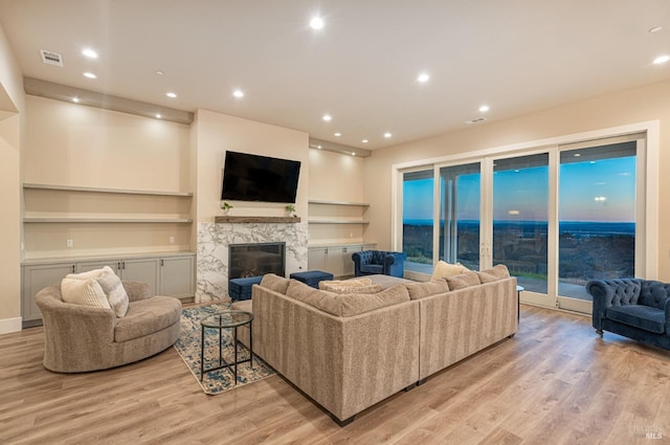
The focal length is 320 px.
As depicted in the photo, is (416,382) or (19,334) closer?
(416,382)

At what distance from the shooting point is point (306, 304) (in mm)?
2652

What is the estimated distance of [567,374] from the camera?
3.11m

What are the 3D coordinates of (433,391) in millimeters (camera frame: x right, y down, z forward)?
(870, 1483, 2793)

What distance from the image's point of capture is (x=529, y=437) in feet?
7.23

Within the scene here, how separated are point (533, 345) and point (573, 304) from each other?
197 cm

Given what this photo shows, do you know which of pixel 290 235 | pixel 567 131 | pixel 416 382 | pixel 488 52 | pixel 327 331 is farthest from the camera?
pixel 290 235

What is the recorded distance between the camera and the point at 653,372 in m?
3.14

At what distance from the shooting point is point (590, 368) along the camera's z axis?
10.6ft

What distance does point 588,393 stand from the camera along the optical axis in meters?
2.77

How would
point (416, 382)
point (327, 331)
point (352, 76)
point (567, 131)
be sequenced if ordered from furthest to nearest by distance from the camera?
point (567, 131), point (352, 76), point (416, 382), point (327, 331)

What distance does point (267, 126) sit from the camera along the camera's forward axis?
250 inches

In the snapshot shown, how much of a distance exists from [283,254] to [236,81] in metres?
3.46

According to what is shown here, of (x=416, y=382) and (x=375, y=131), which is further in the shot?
(x=375, y=131)

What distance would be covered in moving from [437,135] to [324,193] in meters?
2.95

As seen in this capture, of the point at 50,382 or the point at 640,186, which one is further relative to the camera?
the point at 640,186

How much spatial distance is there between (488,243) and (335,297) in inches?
189

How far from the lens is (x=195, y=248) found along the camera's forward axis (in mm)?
5582

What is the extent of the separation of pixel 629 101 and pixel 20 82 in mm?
8296

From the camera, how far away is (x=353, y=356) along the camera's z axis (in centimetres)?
227

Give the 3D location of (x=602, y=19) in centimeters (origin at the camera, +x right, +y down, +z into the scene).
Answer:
(248, -189, 295)

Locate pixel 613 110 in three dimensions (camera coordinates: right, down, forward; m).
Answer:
(4.08, -1.64, 4.64)

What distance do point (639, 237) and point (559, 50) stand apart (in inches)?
119
